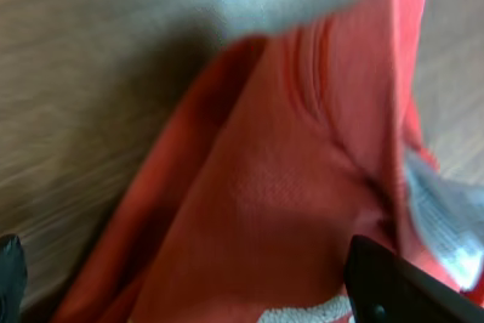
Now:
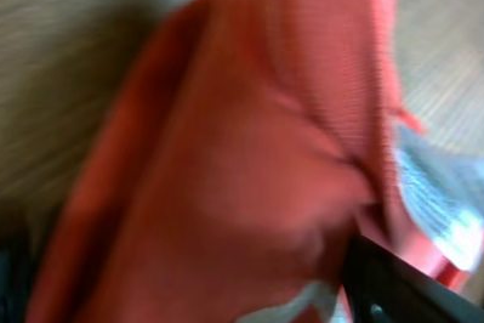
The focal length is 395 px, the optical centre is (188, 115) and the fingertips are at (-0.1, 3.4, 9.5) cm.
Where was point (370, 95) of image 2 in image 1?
[387, 129]
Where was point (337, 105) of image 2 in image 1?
[358, 135]
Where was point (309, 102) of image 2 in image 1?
[335, 131]
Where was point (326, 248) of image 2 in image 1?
[341, 253]
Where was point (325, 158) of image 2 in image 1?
[347, 178]
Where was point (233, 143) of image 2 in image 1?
[270, 157]
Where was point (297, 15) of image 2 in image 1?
[328, 60]
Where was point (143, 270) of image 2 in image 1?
[183, 255]
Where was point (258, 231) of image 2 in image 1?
[286, 233]
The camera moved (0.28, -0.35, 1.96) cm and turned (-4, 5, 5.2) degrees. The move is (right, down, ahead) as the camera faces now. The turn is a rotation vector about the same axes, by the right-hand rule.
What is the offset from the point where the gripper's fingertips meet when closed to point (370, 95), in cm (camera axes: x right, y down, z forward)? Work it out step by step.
Same point in image 1: (387, 129)
Lens distortion: small
Corrected for the turn = (387, 129) rotated by (4, -5, -5.2) degrees = (345, 86)
Shift in x = 345 − 370 = -25 px
Pixels from centre = 345 − 188 = 157 px
Depth = (focal length × move right − pixels from centre × move ahead) / shift = (395 × 0.28 − 157 × 1.96) / (-25) = (110.6 − 307.72) / (-25) = -197.12 / (-25) = 7.9 cm
Right of the camera = (x − centre x) × depth / focal length = (370 − 188) × 7.9 / 395 = 3.6 cm
Down from the camera = (y − centre y) × depth / focal length = (95 − 115) × 7.9 / 395 = -0.4 cm
From the fingertips = (right, down, depth) − fingertips = (3.6, -0.4, 7.9) − (-0.1, 3.4, 9.5) = (3.7, -3.8, -1.6) cm
Would the fingertips close on that exact spot? no
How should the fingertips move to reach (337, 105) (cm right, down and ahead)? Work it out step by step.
Same point in image 1: (358, 135)
Lens distortion: small
Corrected for the turn = (358, 135) rotated by (4, -5, -5.2) degrees = (318, 94)
Shift in x = 318 − 337 = -19 px
Pixels from centre = 318 − 188 = 130 px
Depth = (focal length × move right − pixels from centre × move ahead) / shift = (395 × 0.28 − 130 × 1.96) / (-19) = (110.6 − 254.8) / (-19) = -144.2 / (-19) = 7.6 cm
Right of the camera = (x − centre x) × depth / focal length = (337 − 188) × 7.6 / 395 = 2.9 cm
Down from the camera = (y − centre y) × depth / focal length = (105 − 115) × 7.6 / 395 = -0.2 cm
From the fingertips = (right, down, depth) − fingertips = (2.9, -0.2, 7.6) − (-0.1, 3.4, 9.5) = (3.0, -3.6, -1.9) cm
Would the fingertips close on that exact spot? no
